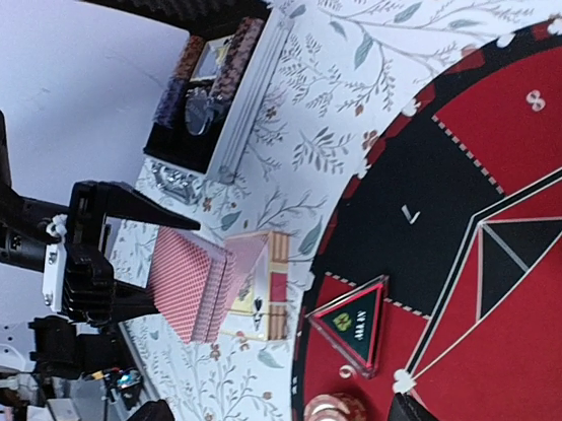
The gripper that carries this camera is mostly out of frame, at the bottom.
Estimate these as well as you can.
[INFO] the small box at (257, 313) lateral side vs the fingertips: left
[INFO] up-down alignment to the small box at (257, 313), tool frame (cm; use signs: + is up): -8.3
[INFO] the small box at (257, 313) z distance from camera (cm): 27.6
